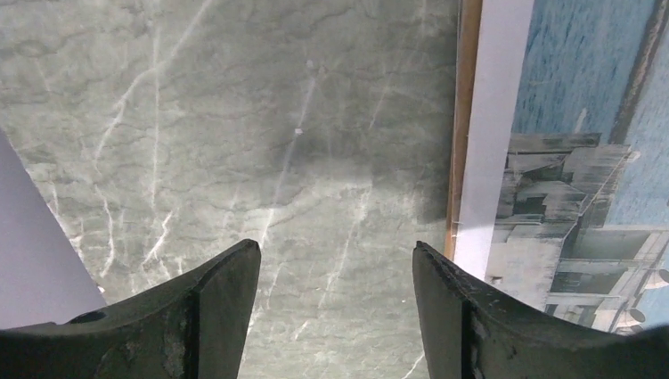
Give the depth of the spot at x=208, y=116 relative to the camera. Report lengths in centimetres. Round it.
14
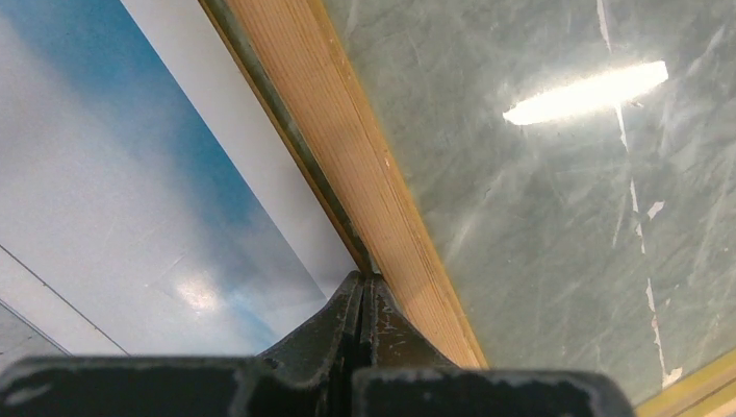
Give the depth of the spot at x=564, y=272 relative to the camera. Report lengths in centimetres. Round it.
18
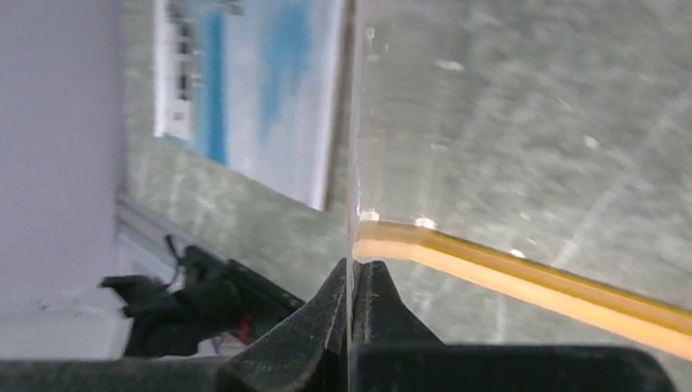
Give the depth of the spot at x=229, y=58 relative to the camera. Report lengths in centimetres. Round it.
56
